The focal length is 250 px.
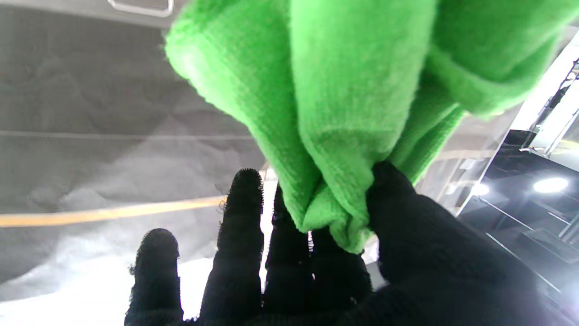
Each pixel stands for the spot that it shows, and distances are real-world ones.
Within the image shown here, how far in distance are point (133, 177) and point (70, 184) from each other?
0.299ft

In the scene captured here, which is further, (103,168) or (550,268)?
(550,268)

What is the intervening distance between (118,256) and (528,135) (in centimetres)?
549.3

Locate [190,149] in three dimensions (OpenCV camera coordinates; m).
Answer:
(-0.173, -0.032, 0.463)

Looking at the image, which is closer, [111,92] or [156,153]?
[111,92]

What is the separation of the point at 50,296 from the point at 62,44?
1.482 feet

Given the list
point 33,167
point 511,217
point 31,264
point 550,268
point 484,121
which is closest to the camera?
point 33,167

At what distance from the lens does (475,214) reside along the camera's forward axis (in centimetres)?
397.2

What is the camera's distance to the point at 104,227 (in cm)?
44.9

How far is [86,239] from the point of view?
443 millimetres

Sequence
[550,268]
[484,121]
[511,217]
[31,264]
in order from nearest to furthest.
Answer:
[31,264] → [484,121] → [550,268] → [511,217]

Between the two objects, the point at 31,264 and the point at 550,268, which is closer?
the point at 31,264

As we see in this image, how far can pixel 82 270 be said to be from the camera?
0.463 m

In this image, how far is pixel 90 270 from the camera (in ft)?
1.537

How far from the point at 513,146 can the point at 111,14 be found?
533.1 cm

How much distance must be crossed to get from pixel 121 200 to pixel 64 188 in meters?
0.084

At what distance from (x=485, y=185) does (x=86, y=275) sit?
17.177ft

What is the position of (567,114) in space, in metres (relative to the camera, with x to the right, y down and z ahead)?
(3.998, -0.726, 3.374)

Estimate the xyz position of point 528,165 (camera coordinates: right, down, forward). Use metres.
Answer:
(4.094, -0.019, 4.047)

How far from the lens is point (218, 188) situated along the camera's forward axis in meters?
0.523

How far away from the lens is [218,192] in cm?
52.6

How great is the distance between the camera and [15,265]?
1.361ft

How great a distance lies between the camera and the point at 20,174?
1.225 feet
